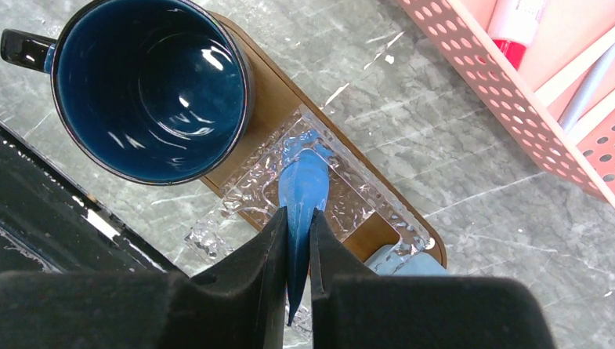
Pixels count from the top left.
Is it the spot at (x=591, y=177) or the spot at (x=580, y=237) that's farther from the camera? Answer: The spot at (x=580, y=237)
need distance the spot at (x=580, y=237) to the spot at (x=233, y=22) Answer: About 36.6 cm
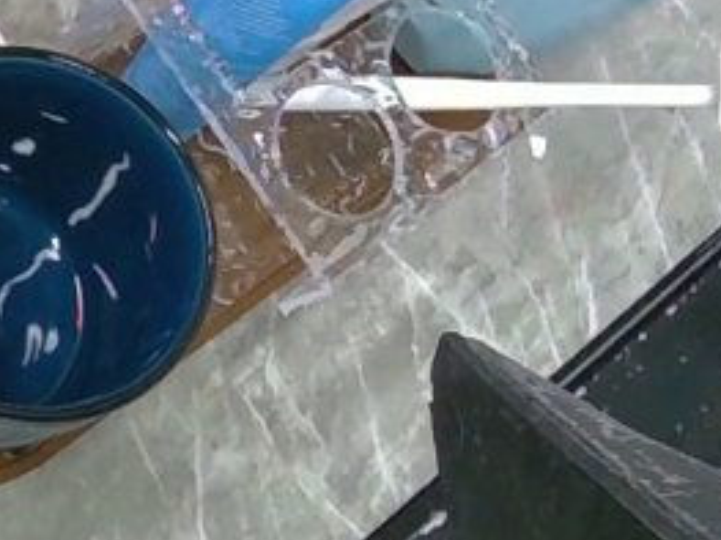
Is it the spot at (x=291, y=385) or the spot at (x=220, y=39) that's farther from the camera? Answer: The spot at (x=291, y=385)
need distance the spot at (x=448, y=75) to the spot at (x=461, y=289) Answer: About 11.7 cm
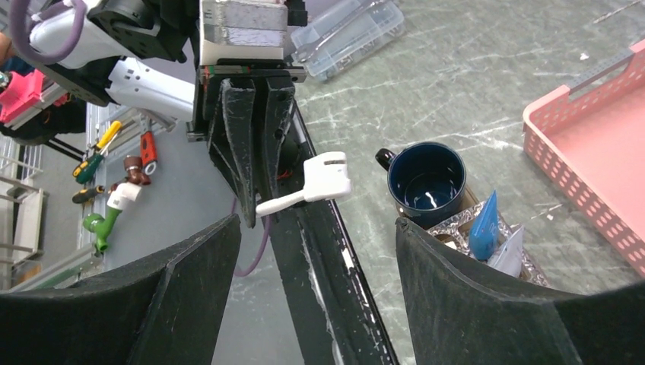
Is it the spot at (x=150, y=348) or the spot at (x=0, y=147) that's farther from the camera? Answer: The spot at (x=0, y=147)
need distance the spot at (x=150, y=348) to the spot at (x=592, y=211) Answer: About 45.8 cm
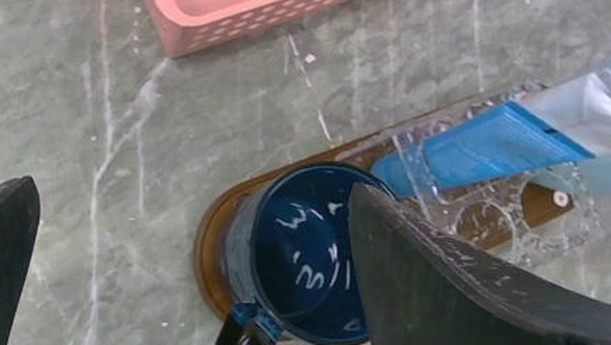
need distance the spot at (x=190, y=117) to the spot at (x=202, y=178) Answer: About 4.3 cm
